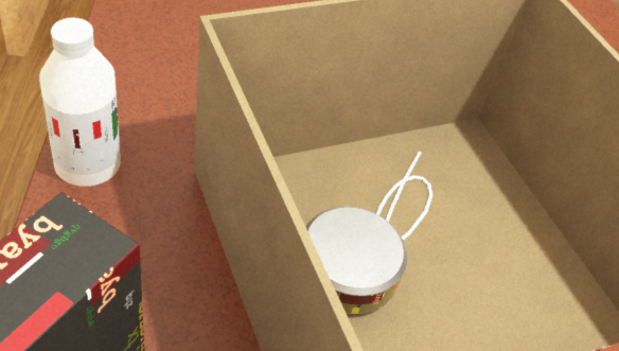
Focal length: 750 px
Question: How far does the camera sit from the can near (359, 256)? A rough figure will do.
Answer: 587 mm

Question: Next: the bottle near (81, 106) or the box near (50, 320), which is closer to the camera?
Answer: the box

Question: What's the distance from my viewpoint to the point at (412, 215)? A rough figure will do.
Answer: 672 mm

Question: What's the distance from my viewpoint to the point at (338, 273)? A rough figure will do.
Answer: 573 mm

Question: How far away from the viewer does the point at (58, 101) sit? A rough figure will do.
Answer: 572 mm

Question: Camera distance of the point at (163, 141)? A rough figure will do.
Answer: 693 mm

